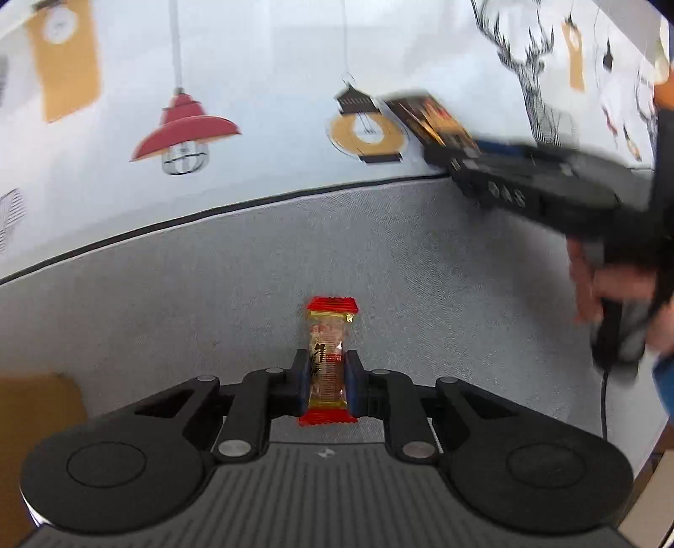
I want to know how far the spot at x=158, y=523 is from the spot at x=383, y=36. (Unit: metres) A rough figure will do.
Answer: 0.31m
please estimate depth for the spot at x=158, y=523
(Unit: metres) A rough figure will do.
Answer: 0.03m
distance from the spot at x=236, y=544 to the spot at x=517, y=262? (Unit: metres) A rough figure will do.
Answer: 0.24m
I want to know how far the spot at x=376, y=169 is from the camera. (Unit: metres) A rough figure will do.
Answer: 0.21m
